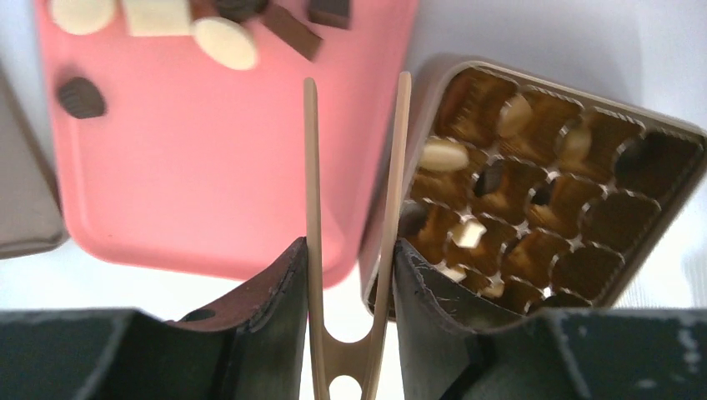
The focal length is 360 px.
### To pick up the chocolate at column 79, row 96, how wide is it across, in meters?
Approximately 0.02 m

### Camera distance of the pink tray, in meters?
Approximately 0.26 m

